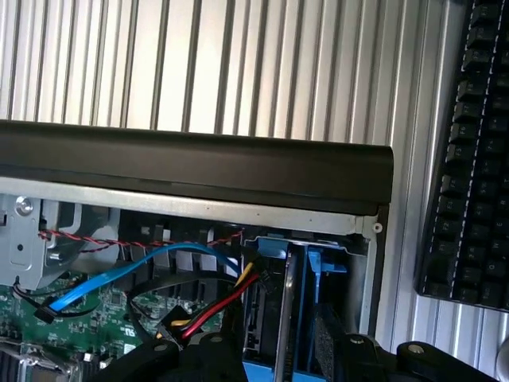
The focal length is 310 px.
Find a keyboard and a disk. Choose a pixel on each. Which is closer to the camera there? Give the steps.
Keyboard: pixel (477, 159), depth ≈ 27.5 cm
Disk: pixel (285, 313), depth ≈ 18.7 cm
Comparison: 18.7 < 27.5
Closer to the camera: disk
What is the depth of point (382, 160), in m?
0.158
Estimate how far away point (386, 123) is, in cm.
32.0
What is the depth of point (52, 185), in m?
0.192
